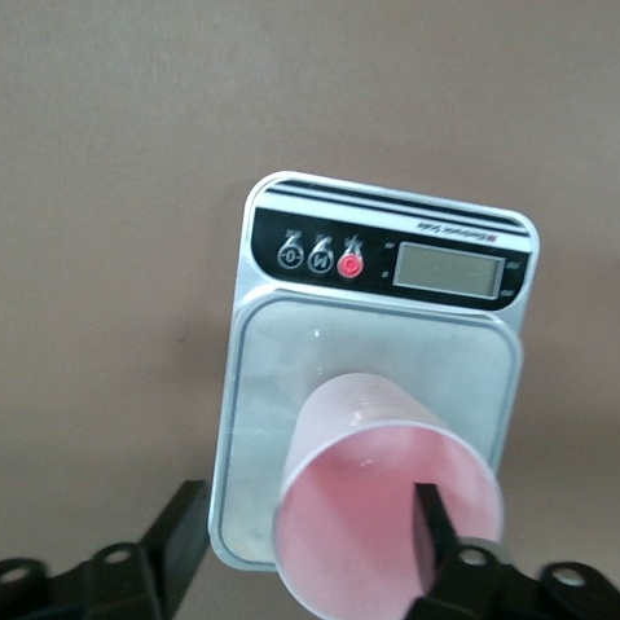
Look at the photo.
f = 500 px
The range from the camera to the grey kitchen scale at 370,337 is twenty-four centimetres.
The range from the camera to the pink cup at 385,517 is twenty-two centimetres.
The sideways correction needed to align the end effector with the pink cup at 385,517 is three centimetres right.
To reach the grey kitchen scale at 370,337, the hand has to go right.
